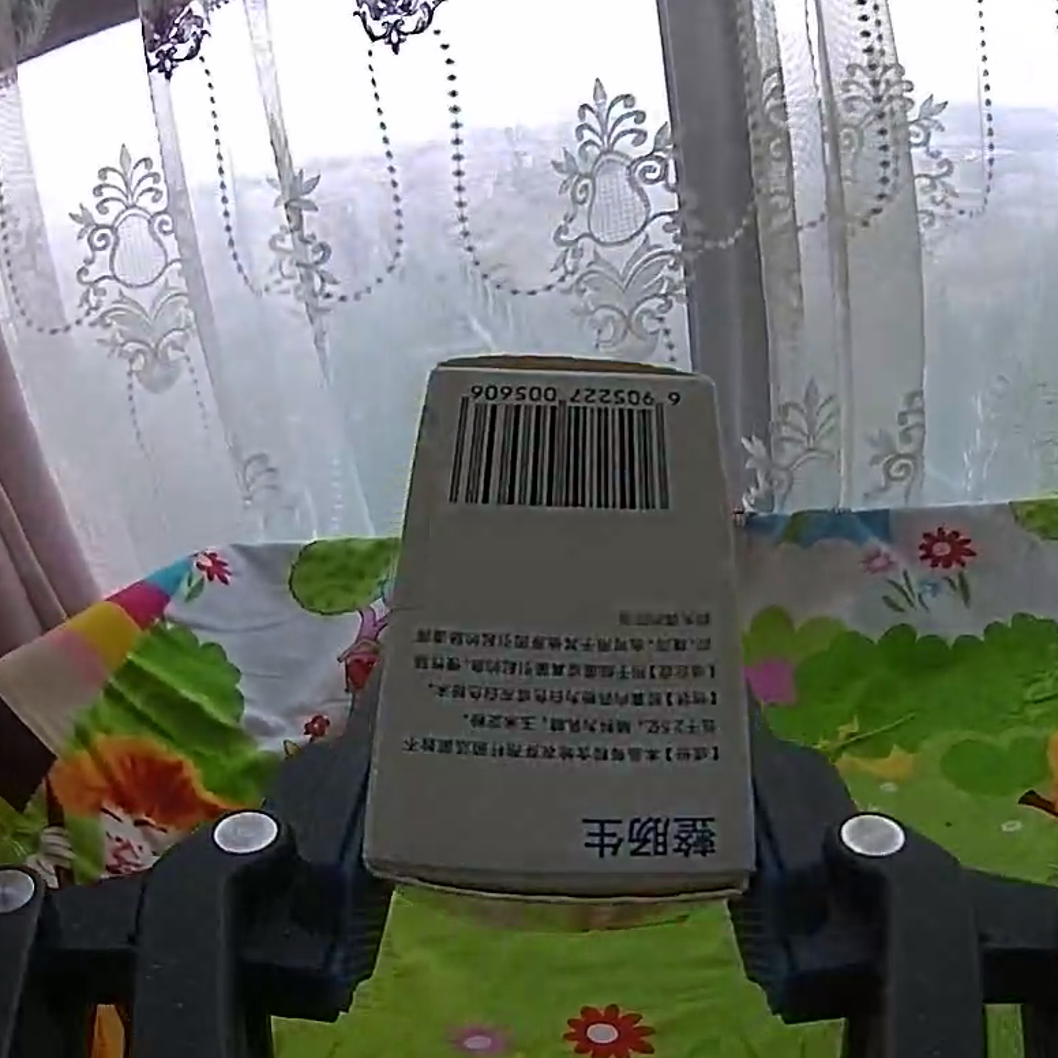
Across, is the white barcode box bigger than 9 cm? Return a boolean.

False

